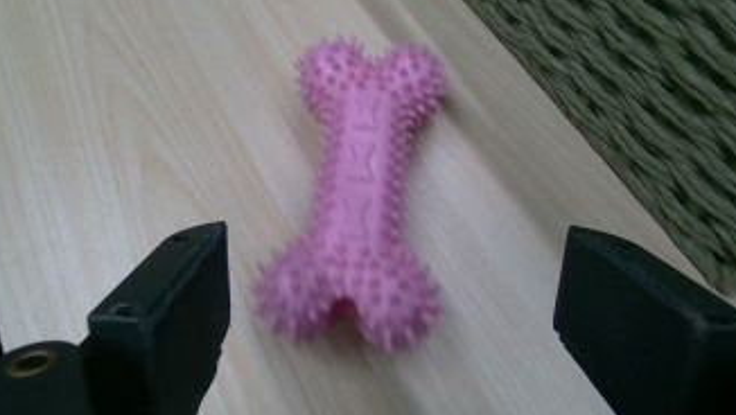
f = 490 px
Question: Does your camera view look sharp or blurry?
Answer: Somewhat blurry.

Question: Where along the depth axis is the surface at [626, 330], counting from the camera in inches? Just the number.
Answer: 3.1

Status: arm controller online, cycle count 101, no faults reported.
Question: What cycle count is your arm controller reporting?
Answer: The cycle count is 101.

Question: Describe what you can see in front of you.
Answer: A pink, bone-shaped toy covered in small spikes lies on a pale wood-grain surface. Something green with a woven texture fills the top right corner, and my dark gripper jaws show at the lower left and right.

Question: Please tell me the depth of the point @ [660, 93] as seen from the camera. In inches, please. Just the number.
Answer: 6.6

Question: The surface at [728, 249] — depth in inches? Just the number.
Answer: 6.7

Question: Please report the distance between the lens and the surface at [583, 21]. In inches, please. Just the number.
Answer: 7.3

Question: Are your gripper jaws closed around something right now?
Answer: No, they're open.

